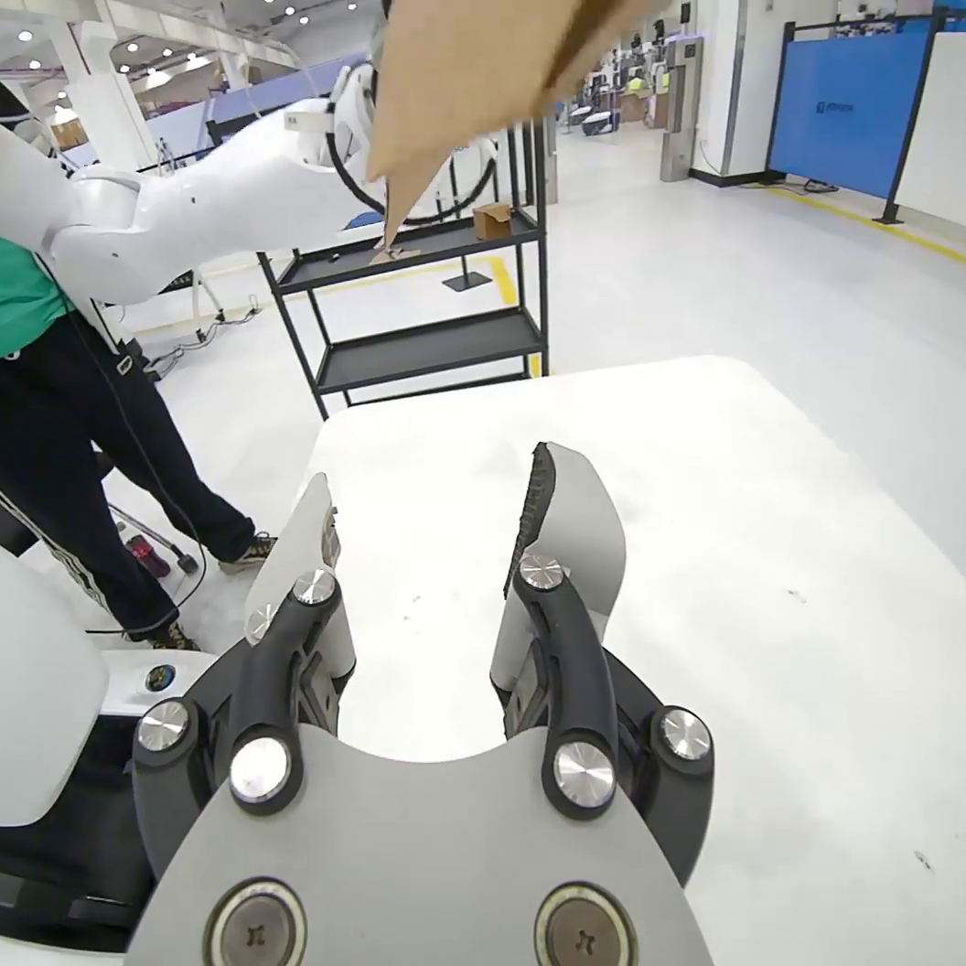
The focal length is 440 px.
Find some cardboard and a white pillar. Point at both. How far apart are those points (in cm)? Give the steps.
Cardboard: at (490, 220), depth ~ 125.7 cm
White pillar: at (100, 95), depth ~ 373.6 cm
Difference in the image plane ~ 419.3 cm
Depth difference = 373.6 - 125.7 = 247.9 cm
Straight-line distance = sqrt(difference in the image plane**2 + depth difference**2) = sqrt(419.3**2 + 247.9**2) = 487.1 cm
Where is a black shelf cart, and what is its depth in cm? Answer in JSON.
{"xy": [502, 333], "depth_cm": 138.0}
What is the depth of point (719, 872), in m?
0.221
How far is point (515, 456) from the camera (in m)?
0.512
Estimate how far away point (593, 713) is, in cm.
6.4
